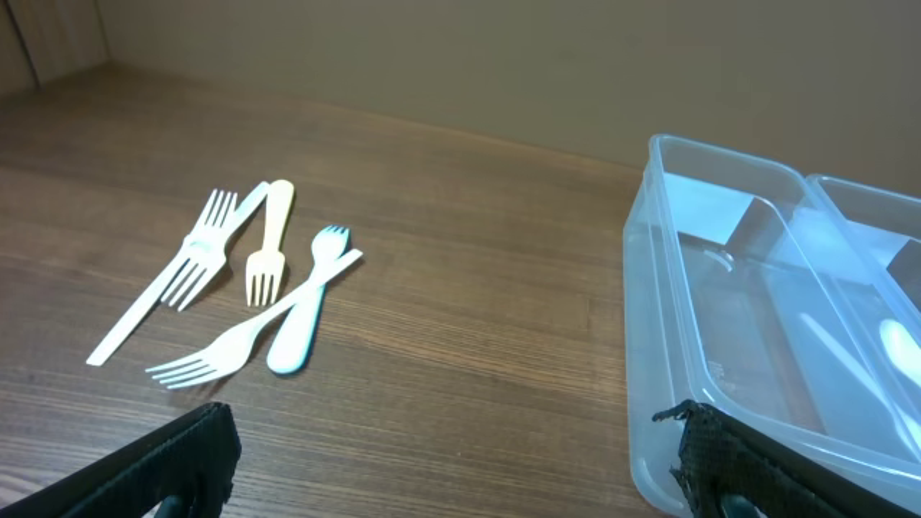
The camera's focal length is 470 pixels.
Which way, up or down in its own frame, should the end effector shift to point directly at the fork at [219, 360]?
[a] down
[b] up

a

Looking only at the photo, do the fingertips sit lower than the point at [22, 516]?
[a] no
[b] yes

a

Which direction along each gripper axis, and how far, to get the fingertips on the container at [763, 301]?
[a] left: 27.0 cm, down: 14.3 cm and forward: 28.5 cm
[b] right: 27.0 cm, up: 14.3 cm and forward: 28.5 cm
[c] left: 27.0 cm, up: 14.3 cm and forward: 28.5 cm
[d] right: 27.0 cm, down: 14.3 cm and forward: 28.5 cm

d

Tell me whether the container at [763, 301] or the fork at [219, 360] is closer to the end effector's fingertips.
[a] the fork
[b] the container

a

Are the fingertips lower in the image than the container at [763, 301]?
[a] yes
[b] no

a

